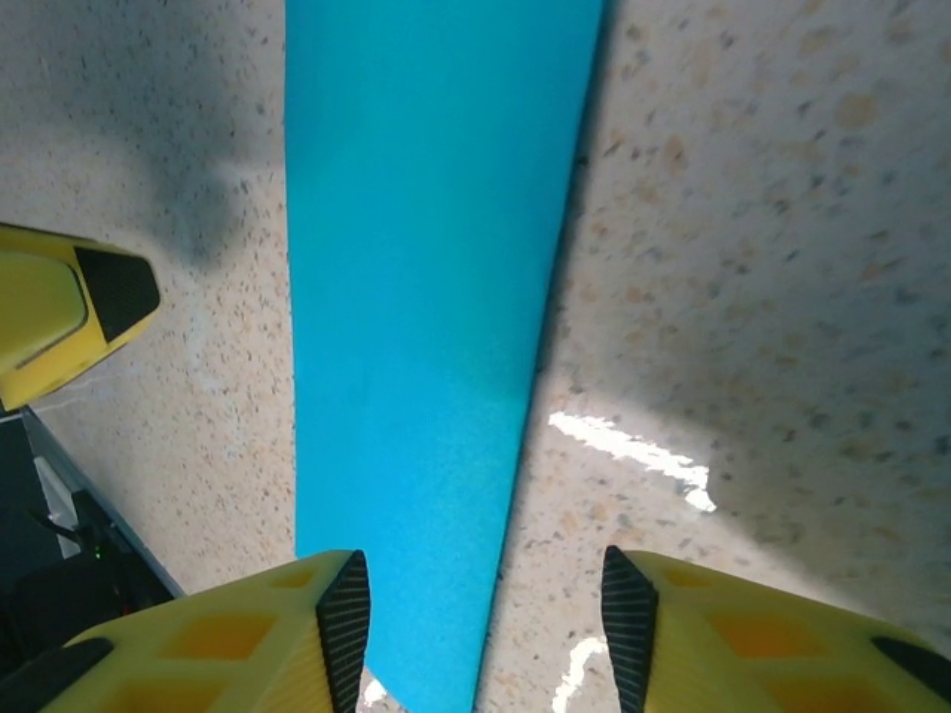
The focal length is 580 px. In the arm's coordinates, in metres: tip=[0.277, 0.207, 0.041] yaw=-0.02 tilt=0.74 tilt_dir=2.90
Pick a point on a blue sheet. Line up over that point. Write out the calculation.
Blue sheet: at (434, 112)
Spot straight below the gripper: (600, 493)
Error right in the image ≈ -0.042 m
Error up in the image ≈ 0.074 m
Image right, in the arm's axes = (cos(yaw), sin(yaw)) = (cos(-0.02), sin(-0.02)) = (1.000, -0.020)
Image up, in the arm's axes = (-sin(yaw), cos(yaw)) = (0.020, 1.000)
Move = error right × image right + error up × image up = -0.042 × (1.000, -0.020) + 0.074 × (0.020, 1.000) = (-0.041, 0.075) m
New position = tip + move = (0.277, 0.207) + (-0.041, 0.075) = (0.236, 0.282) m
Length of the move = √((-0.041)² + 0.075²) = 0.085 m
Lined up to begin with (within 0.02 m)? 0.085 ≥ 0.02, so no
